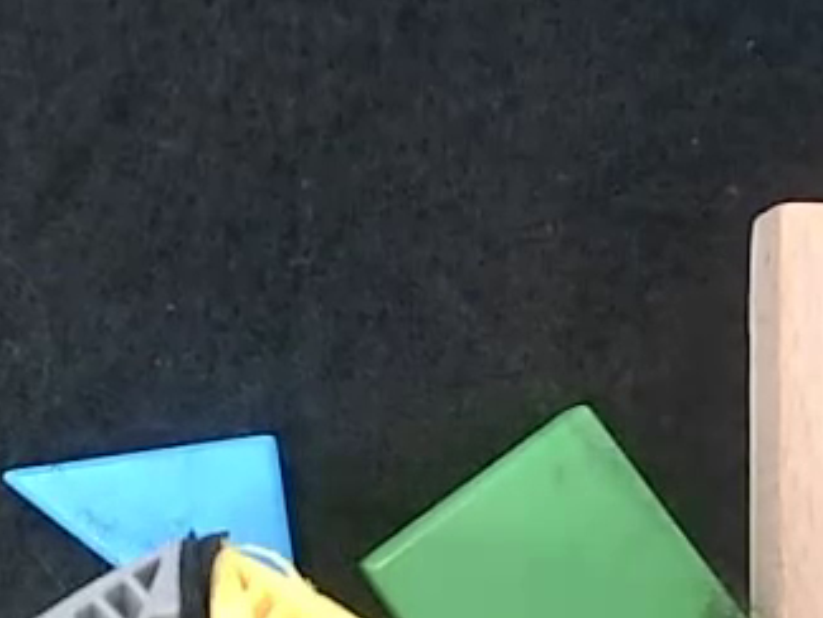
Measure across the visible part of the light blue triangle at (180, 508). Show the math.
Real size ≈ 2.8 cm
Opposite edges: (58, 526), (284, 494)
Apparent size = sqrt((284 - 58)^2 + (526 - 494)^2) = 228 px
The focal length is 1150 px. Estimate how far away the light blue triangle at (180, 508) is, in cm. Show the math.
Distance = focal length * real size / apparent size = 1150 * 2.8 / 228 = 14.1 cm
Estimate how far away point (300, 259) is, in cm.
15.3
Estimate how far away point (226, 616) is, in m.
0.111
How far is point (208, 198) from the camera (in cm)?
15.4
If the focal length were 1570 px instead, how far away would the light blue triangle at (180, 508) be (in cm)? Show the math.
Distance = focal length * real size / apparent size = 1570 * 2.8 / 228 = 19.3 cm
